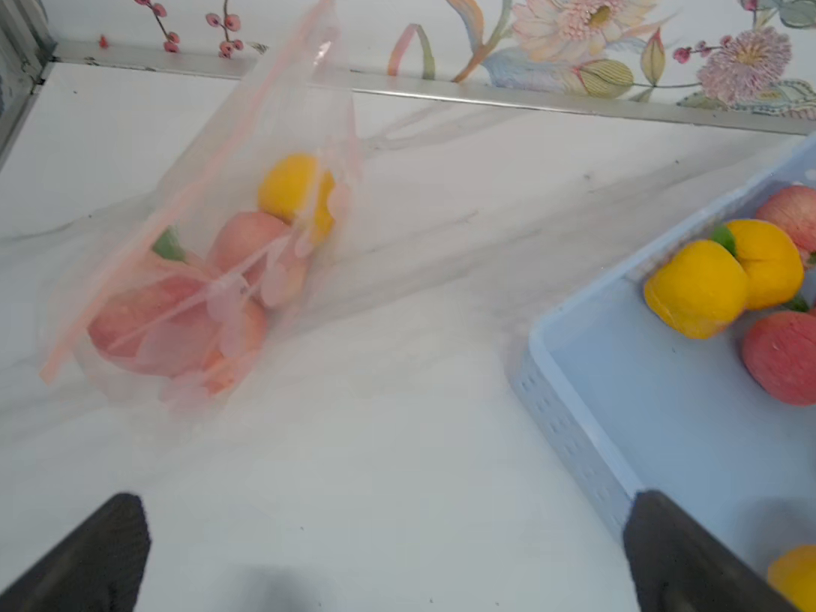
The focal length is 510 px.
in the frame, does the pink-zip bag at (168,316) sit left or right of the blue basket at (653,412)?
Left.
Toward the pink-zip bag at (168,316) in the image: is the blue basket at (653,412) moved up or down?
Up.
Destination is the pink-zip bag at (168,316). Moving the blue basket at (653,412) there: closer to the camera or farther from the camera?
Closer.
